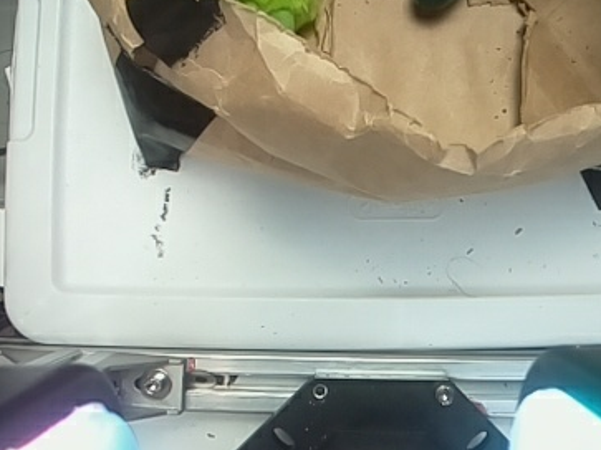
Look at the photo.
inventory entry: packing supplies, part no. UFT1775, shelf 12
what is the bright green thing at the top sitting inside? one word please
bag

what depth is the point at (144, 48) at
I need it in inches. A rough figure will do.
7 in.

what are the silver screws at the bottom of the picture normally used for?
fastening parts together

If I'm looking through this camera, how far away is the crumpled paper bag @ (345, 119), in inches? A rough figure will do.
6 in.

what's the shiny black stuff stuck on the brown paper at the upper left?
it looks like black tape.

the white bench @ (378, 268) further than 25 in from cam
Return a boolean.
False

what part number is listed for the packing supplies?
the part number listed is UFT1775.

